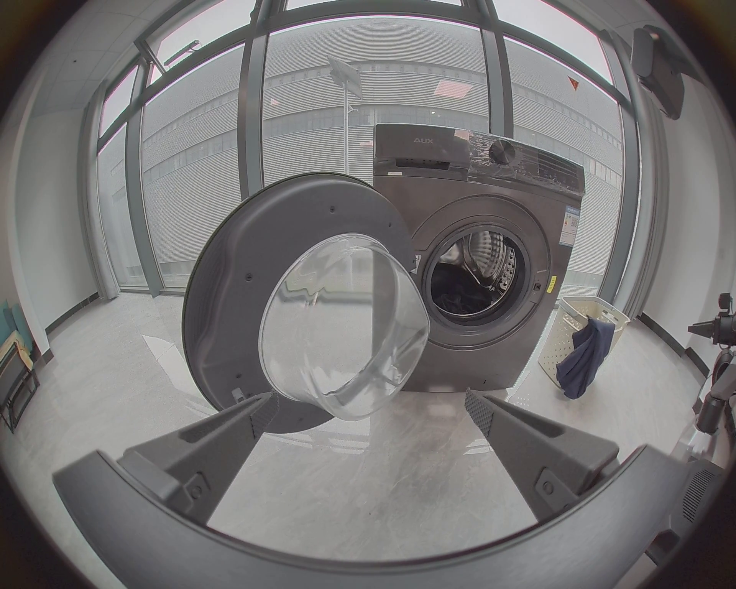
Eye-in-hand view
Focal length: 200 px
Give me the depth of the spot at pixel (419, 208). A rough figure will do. 43 centimeters
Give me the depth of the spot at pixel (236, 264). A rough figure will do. 17 centimeters
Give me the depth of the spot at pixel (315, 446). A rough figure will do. 52 centimeters
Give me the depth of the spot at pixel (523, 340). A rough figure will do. 56 centimeters
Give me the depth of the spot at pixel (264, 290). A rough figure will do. 21 centimeters
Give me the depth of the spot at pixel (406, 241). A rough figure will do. 39 centimeters
